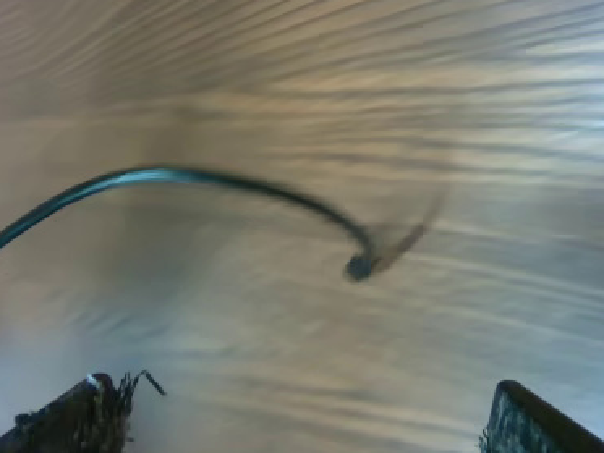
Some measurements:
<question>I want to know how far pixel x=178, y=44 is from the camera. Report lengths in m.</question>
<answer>0.322</answer>
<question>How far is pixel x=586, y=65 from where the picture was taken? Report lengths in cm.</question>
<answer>18.1</answer>
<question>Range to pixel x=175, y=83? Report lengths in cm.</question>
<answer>33.2</answer>
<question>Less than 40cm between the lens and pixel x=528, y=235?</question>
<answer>yes</answer>
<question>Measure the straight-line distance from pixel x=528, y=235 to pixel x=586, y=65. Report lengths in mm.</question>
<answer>67</answer>
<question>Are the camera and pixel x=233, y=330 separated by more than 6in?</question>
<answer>yes</answer>
